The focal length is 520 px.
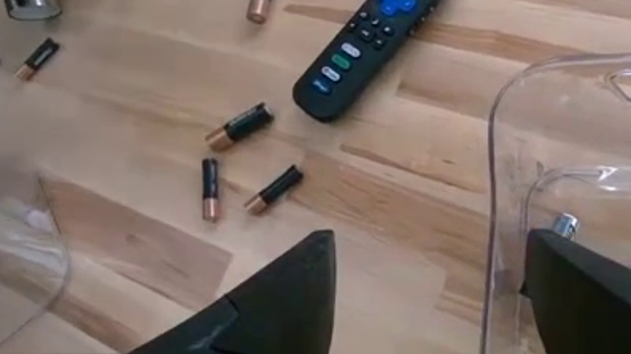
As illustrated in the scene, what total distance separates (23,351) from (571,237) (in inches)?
14.90

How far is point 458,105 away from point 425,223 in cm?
7.9

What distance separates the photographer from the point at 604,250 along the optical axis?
0.26 meters

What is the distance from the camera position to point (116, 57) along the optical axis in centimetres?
45.2

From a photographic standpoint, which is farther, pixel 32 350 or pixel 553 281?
pixel 32 350

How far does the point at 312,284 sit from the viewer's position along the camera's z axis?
8.3 cm

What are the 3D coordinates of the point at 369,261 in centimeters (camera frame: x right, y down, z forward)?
(3.4, 5.1, 31.6)

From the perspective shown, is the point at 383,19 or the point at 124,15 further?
the point at 124,15

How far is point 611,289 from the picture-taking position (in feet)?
0.23

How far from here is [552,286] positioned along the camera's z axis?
0.287ft

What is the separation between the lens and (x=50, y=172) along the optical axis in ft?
1.45

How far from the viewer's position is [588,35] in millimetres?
301

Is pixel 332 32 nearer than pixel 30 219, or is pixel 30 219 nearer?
pixel 332 32

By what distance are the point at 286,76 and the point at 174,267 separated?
15.4 centimetres

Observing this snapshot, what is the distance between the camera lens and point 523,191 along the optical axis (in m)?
0.29

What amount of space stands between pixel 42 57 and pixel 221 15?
173mm

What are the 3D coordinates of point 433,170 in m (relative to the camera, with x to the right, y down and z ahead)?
(0.074, -0.004, 0.316)

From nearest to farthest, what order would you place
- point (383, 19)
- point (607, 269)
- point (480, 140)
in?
point (607, 269) < point (480, 140) < point (383, 19)

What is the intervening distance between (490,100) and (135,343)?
281 millimetres

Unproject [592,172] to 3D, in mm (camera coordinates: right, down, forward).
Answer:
(159, -3, 278)

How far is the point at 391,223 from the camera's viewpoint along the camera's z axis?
0.32m

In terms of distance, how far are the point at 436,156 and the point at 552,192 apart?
0.240ft

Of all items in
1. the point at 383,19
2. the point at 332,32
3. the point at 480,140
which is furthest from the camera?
the point at 332,32
